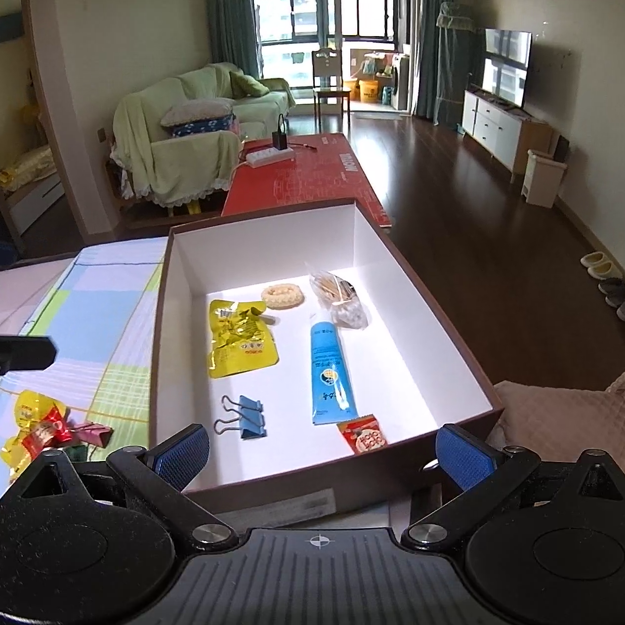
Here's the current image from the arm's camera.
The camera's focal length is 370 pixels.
(1) From the camera's view, the space between the red snack packet at (365, 437) and the blue binder clip lies on which side of the blue binder clip, left or right?
Solution: right
(2) Pick the item nearer the photo's left edge: the yellow packet at (241, 343) or the red snack packet at (365, 437)?
Solution: the yellow packet
